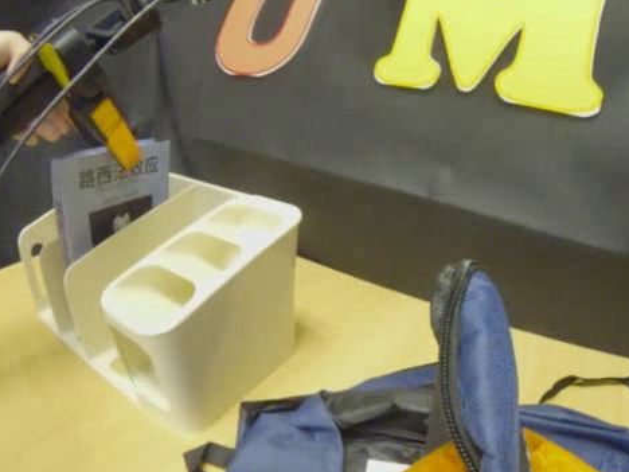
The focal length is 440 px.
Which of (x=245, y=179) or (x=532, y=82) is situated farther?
(x=245, y=179)

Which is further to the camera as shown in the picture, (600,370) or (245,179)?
(245,179)

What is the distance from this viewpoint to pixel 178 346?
36.4cm

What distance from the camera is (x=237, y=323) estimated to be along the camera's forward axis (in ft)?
1.451

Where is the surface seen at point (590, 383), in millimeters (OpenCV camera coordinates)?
(357, 237, 464)

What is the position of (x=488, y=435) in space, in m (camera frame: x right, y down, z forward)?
(0.040, 0.059, 0.094)

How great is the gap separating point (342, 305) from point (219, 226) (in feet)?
0.883

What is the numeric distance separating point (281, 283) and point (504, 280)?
0.334 meters

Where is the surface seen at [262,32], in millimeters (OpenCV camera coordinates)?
(-158, -475, 835)

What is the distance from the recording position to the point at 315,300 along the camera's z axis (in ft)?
2.298

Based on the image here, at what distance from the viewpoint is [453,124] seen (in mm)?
605

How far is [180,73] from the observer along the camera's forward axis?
99.2 centimetres

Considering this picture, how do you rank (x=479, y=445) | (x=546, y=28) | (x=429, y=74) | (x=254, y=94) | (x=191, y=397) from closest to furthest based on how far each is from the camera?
(x=479, y=445) < (x=191, y=397) < (x=546, y=28) < (x=429, y=74) < (x=254, y=94)

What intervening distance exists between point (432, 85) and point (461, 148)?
130 mm

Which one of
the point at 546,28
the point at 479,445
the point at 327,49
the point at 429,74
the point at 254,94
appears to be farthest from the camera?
the point at 254,94

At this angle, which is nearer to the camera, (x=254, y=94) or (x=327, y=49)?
(x=327, y=49)

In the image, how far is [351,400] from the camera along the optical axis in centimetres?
41.3

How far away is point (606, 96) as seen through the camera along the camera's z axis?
0.443 metres

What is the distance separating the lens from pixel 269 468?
0.338 metres

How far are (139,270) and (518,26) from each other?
60.7cm

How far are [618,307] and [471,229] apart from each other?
0.259m

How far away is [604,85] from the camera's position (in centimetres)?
44.3

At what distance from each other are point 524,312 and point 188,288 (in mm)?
485
